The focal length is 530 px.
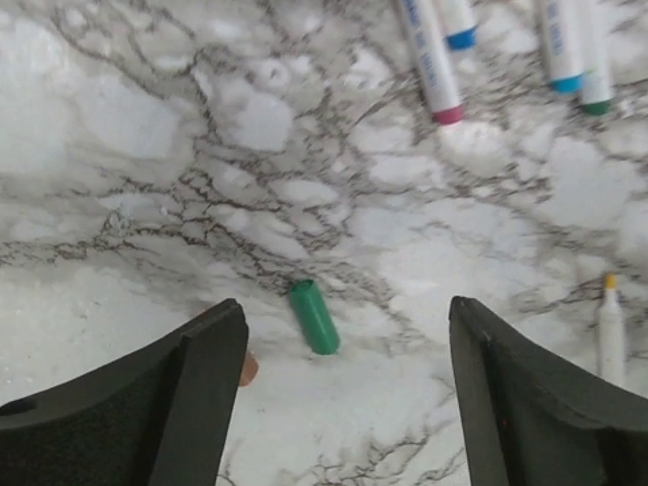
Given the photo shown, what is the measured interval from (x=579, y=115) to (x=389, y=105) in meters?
0.095

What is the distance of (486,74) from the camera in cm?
21.6

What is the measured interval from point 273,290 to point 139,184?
6.4 centimetres

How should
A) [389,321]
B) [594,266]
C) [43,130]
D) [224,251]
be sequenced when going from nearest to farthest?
1. [43,130]
2. [224,251]
3. [389,321]
4. [594,266]

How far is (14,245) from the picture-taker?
0.611ft

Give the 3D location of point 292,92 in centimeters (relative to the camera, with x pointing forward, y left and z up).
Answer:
(19.7, 1.1, 5.6)

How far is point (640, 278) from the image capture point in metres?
0.269

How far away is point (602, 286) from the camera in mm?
262

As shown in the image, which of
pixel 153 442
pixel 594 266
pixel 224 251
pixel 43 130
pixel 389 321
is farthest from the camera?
pixel 594 266

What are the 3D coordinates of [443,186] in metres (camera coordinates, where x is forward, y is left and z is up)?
(0.224, -0.051, 0.024)

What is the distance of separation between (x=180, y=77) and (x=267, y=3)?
0.040 meters

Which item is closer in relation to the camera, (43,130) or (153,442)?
(153,442)

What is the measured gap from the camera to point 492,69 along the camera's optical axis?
0.708ft

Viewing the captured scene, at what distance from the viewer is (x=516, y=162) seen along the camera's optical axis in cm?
23.0

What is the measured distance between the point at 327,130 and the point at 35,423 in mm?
157

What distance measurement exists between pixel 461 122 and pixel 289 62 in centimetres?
7.5

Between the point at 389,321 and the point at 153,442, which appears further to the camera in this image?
the point at 389,321

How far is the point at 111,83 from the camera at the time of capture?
0.595 feet

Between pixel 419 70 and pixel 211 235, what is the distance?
0.103m

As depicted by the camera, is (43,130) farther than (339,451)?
No

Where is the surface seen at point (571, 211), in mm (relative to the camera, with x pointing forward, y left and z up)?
(245, -119, 15)

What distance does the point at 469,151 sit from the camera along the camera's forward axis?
0.730 ft

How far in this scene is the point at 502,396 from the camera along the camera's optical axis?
0.288ft
